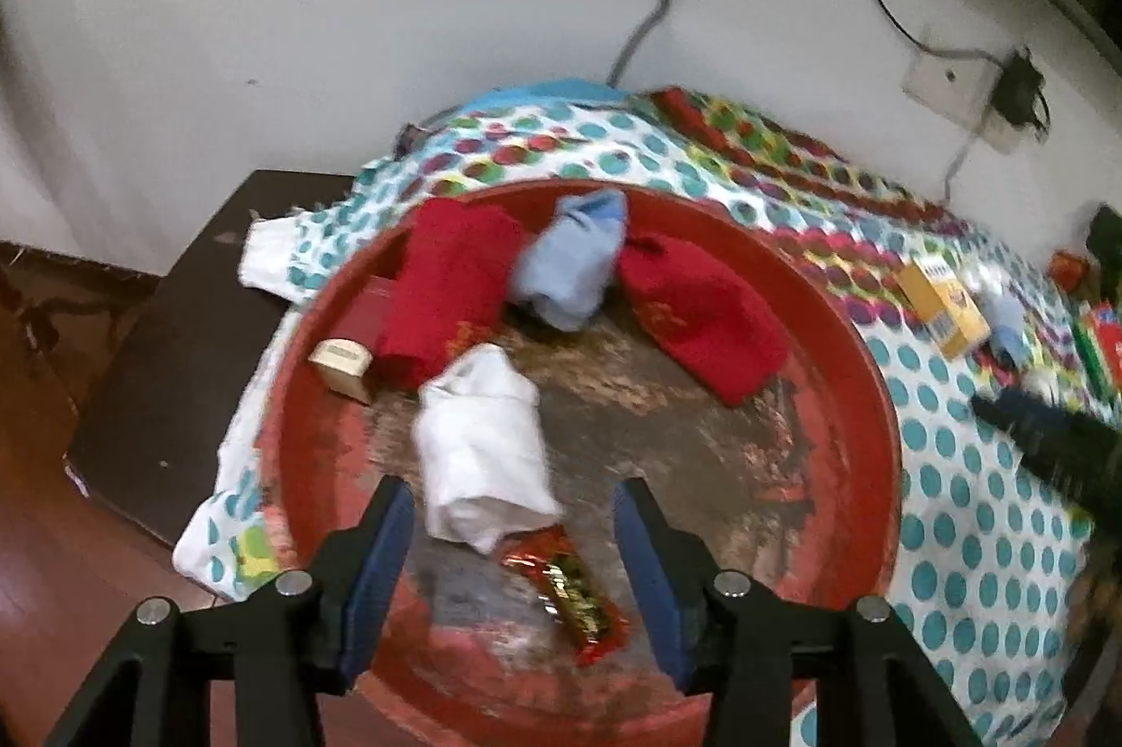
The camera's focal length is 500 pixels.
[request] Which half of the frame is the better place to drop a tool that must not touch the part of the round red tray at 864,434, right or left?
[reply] Left
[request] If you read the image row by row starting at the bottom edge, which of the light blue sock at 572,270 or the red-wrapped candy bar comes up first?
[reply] The red-wrapped candy bar
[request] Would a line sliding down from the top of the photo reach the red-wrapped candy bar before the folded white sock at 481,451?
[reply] No
